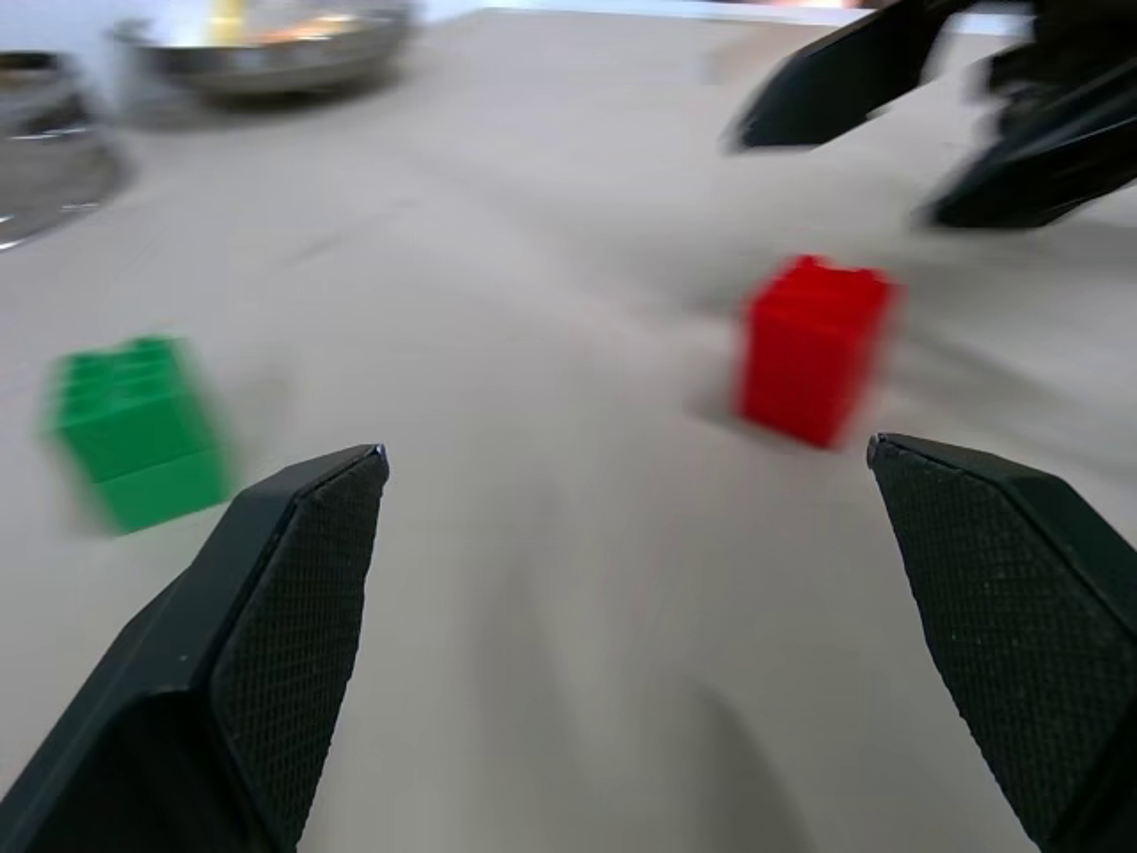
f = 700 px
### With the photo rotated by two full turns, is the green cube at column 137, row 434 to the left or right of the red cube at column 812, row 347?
left

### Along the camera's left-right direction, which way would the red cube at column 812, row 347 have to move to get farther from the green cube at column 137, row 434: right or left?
right

